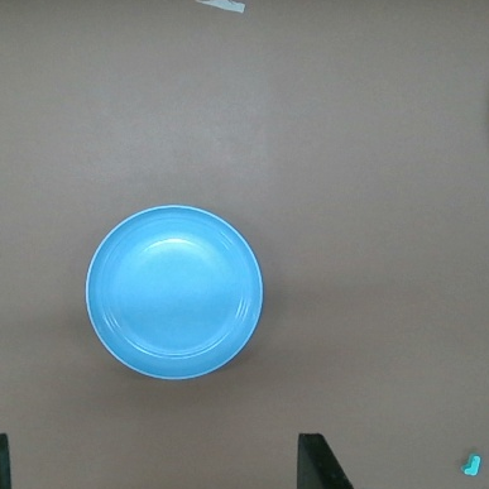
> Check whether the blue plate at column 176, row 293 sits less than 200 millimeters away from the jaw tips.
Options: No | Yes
No
